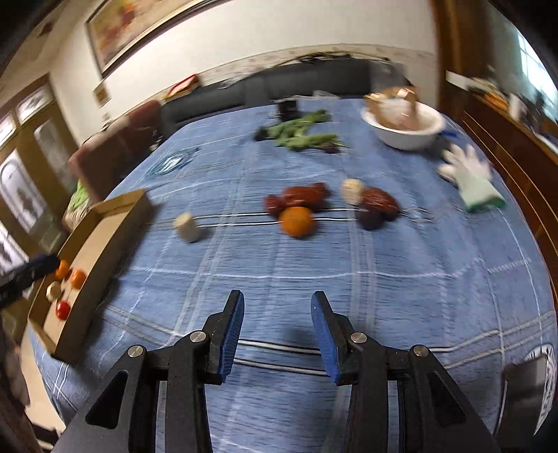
[request] Point column 397, row 263 is less than 14 cm from camera, true? (Y/N)
[reply] N.
[request] What's the depth to point column 197, row 287 (cm)?
[reply] 20.4 cm.
[request] Which of point column 257, row 275 and point column 387, row 289 is at the front, depth-wise?
[reply] Point column 387, row 289.
[request] Check: point column 337, row 166 nearer than 52 cm to camera? (Y/N)
[reply] Y.
[request] How far is point column 282, row 405 from where the picture was taken (cm)?
[reply] 11.7 cm.
